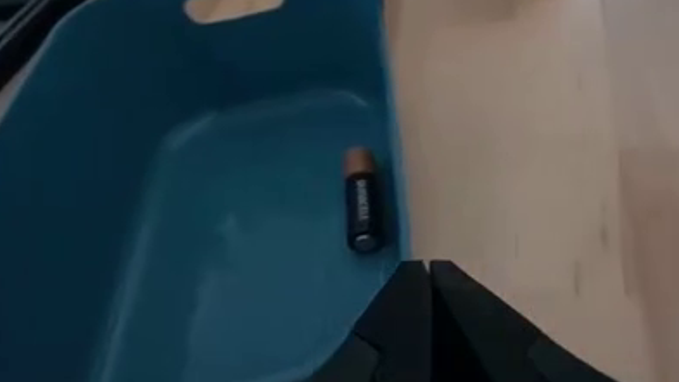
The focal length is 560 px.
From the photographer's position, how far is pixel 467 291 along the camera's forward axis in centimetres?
8.8

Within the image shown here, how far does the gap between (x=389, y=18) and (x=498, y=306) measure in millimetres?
287

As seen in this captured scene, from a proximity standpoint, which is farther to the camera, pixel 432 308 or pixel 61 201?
pixel 61 201

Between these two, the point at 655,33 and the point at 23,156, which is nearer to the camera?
the point at 23,156

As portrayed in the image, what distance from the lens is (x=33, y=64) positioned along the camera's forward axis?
23.6cm

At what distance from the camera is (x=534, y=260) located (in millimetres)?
207

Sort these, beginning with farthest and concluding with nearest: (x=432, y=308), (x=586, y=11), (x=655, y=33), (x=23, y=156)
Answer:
(x=586, y=11), (x=655, y=33), (x=23, y=156), (x=432, y=308)

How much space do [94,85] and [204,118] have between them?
63 mm

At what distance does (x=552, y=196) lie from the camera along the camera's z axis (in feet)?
0.735

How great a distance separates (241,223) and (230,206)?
1.4 centimetres

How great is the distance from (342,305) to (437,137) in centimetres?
9.6

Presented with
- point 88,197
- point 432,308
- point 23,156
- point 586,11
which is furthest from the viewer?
point 586,11

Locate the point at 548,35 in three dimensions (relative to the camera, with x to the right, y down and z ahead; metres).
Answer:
(0.112, -0.083, 0.294)

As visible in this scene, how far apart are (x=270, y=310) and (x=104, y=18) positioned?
15.8 centimetres

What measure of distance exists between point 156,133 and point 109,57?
4.4cm

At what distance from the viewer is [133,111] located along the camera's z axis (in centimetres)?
28.3

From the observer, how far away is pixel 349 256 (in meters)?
0.228

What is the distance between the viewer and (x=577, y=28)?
0.291m

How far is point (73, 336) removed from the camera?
0.713ft

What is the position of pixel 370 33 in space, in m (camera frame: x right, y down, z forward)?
(0.015, -0.075, 0.268)

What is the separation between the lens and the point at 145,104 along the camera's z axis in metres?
0.290

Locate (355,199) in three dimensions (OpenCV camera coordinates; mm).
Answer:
(7, 4, 231)

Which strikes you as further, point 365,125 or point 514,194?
point 365,125
